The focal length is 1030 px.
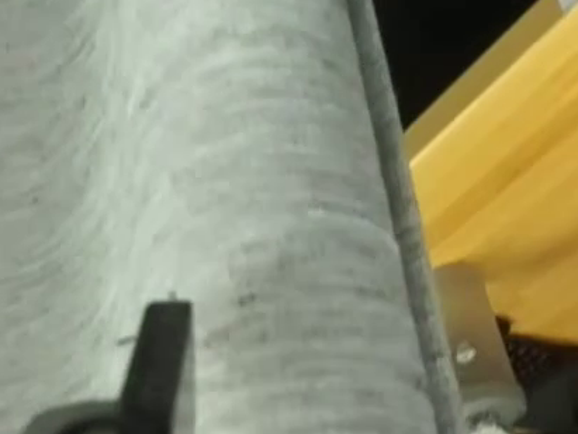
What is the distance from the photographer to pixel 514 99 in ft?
3.819

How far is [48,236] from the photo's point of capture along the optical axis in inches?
14.38

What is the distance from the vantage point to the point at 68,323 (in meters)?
0.346

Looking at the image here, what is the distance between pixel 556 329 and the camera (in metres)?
1.493

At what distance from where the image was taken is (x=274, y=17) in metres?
0.263

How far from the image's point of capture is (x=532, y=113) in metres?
1.182

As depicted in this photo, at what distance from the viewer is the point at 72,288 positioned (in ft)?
1.163

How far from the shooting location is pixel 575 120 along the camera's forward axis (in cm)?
119.3
